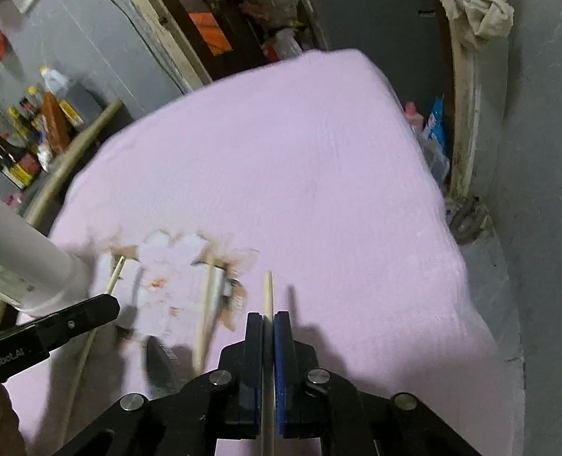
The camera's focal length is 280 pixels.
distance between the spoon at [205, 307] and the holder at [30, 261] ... 17.1 centimetres.
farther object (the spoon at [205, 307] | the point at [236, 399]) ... The spoon at [205, 307].
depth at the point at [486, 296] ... 71.5 centimetres.
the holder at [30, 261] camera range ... 17.1 centimetres.
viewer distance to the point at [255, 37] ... 127.7 centimetres.
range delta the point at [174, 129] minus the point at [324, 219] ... 14.9 centimetres.
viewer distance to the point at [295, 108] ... 26.0 centimetres.
